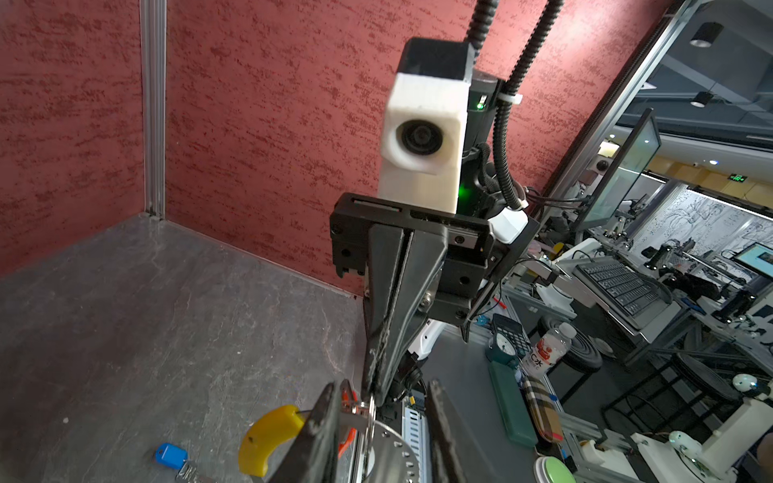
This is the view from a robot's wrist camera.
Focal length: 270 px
To point right at the black ribbed hose at 505,178, I need to shift 122 mm to the right and 19 mm up.
